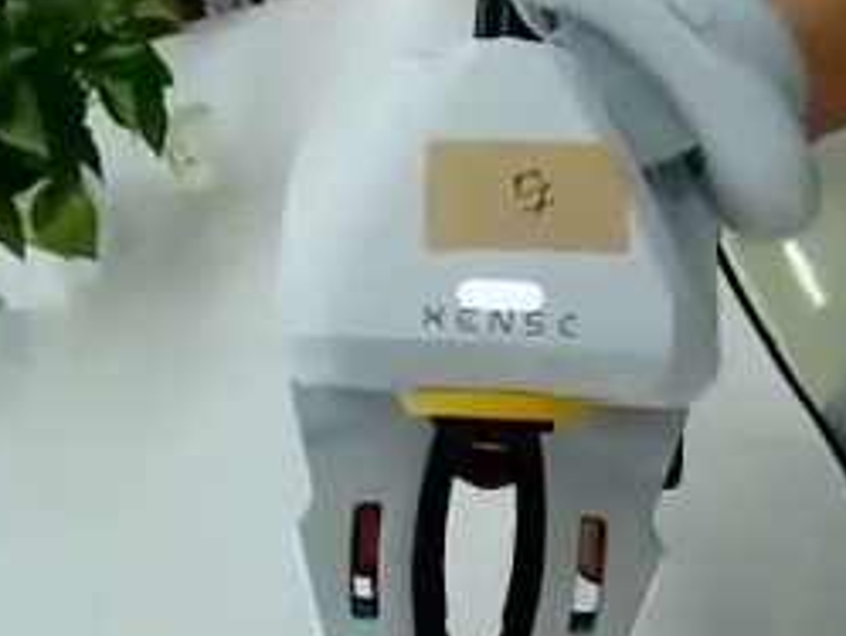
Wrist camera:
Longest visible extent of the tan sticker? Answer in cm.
2.5 cm
